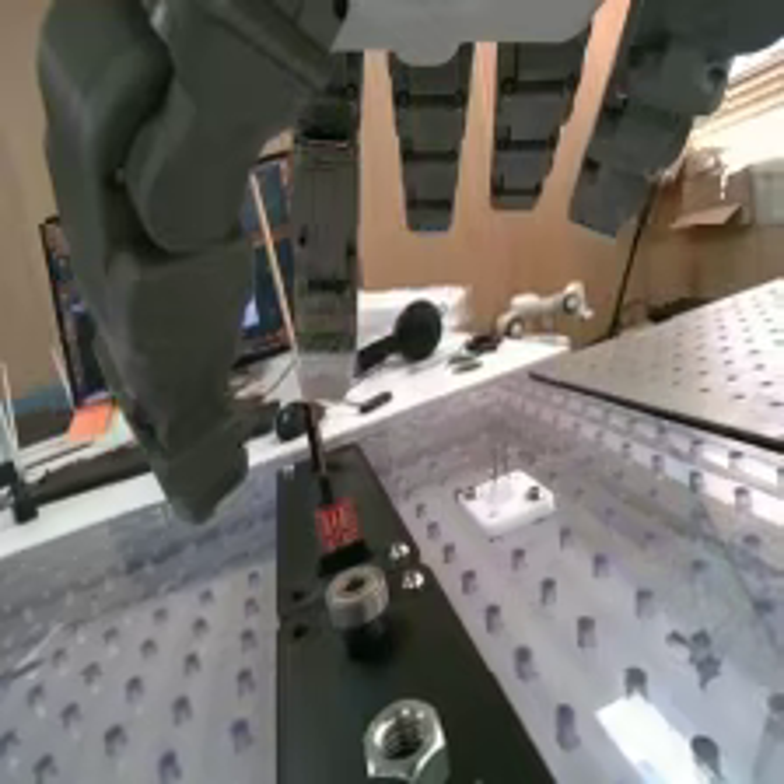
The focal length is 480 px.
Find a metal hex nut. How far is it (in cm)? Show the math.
Location: (407, 740)
Edge pixels: (365, 742), (446, 742)
Size in pixels = 446 - 365 = 81 px
Real size ~ 2.0 cm
Distance from the camera = focal length * real size / size in pixels = 480 * 2.0 / 81 = 11.9 cm
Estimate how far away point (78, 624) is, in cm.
26.3
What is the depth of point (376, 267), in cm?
251.7
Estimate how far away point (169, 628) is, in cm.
23.8
